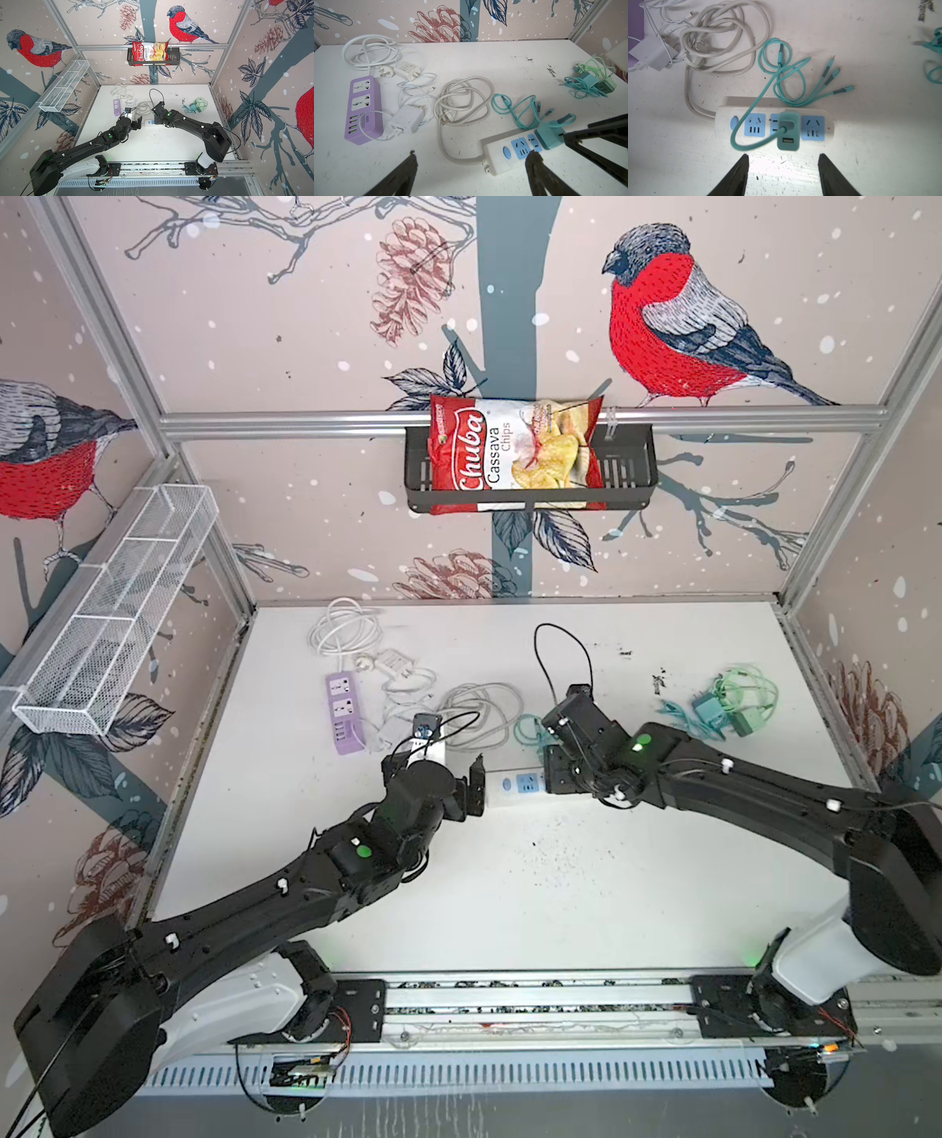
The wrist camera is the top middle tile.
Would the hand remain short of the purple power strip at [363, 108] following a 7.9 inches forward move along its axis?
No

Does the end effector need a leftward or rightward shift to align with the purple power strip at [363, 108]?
Left

